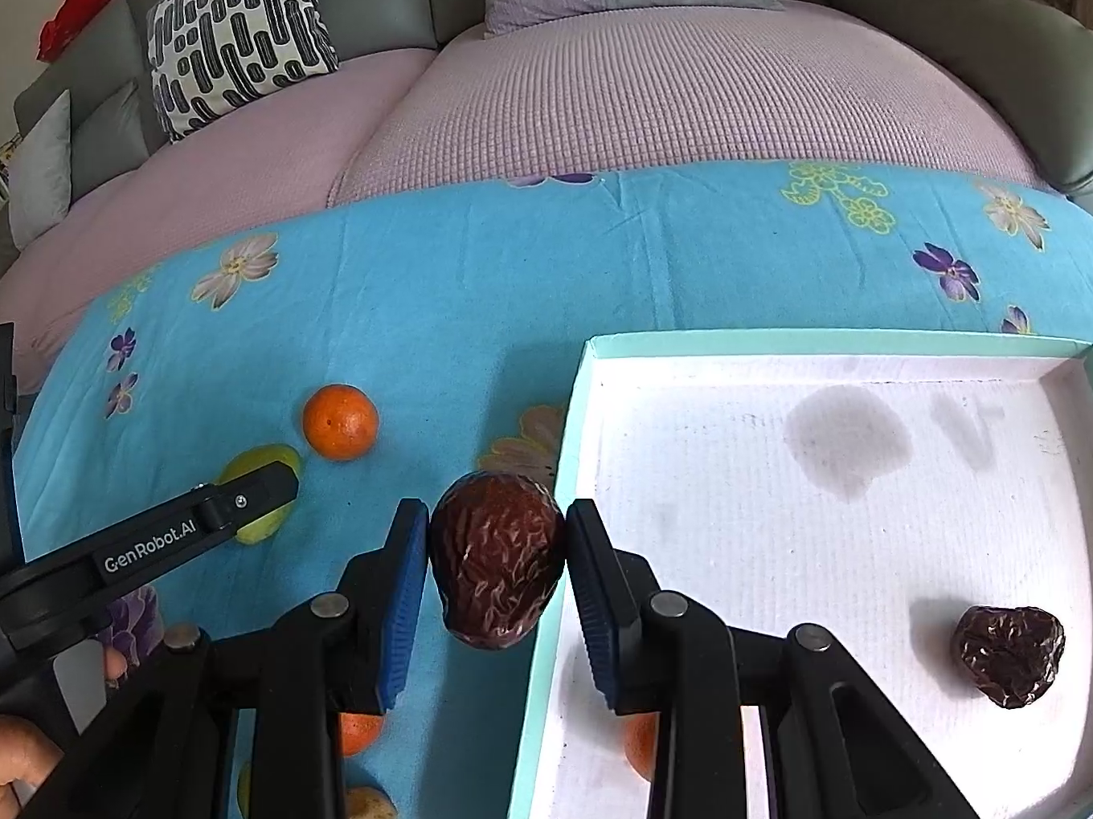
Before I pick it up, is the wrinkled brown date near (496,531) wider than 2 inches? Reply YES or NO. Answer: NO
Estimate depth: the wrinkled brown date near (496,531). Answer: 10.1 centimeters
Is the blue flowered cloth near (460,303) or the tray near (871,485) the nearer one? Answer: the tray
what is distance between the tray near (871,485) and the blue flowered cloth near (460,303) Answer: 21.4 centimeters
